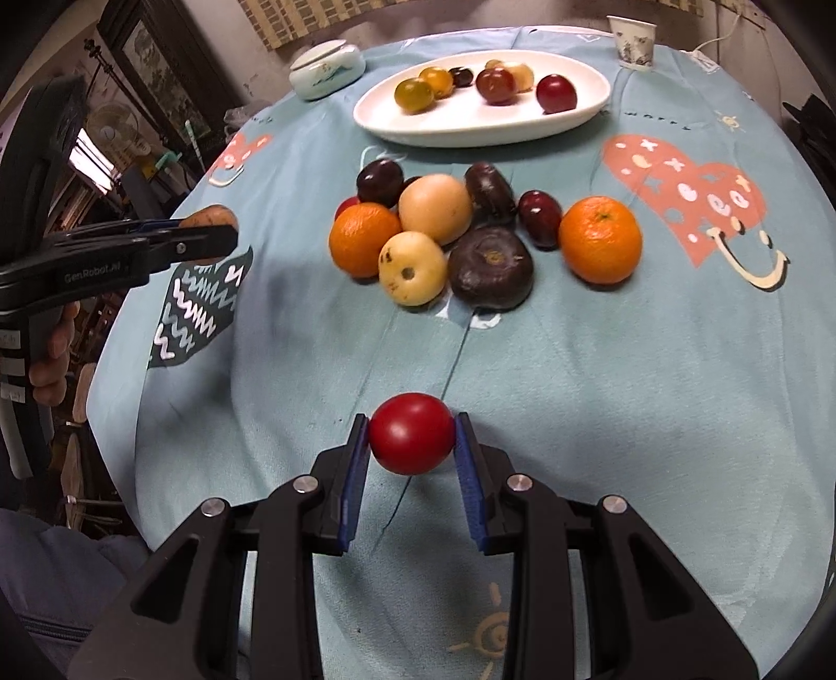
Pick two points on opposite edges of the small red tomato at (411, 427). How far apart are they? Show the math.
Actual size ≈ 3.0 cm
Edge pixels: (411, 393), (411, 475)
Size in pixels = 475 - 393 = 82 px
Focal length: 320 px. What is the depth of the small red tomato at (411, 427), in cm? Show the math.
Distance = focal length * actual size / size in pixels = 320 * 3.0 / 82 = 11.7 cm
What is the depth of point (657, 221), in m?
0.150
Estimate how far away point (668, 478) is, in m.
0.100
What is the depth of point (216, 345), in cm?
21.8
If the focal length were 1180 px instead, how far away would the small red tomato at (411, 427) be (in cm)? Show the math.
Distance = focal length * actual size / size in pixels = 1180 * 3.0 / 82 = 43.2 cm
